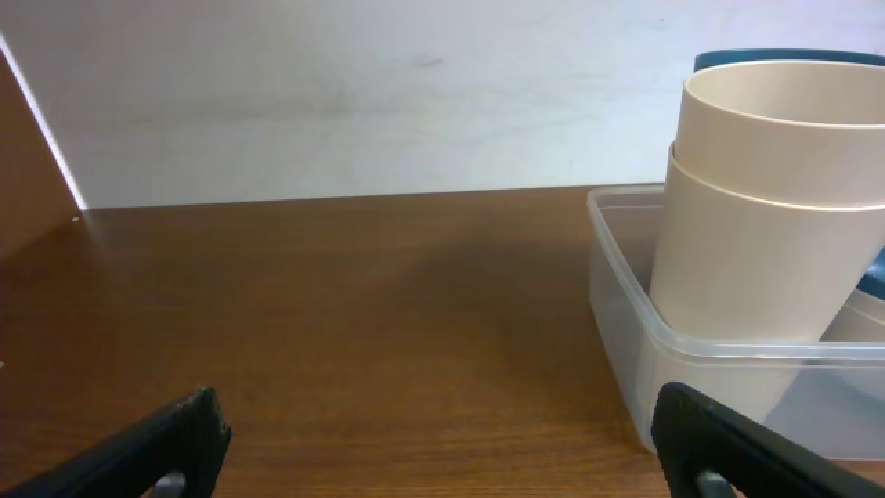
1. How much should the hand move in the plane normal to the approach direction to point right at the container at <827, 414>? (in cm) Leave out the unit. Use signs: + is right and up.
[+20, -10]
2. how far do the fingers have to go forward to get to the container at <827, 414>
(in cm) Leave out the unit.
10
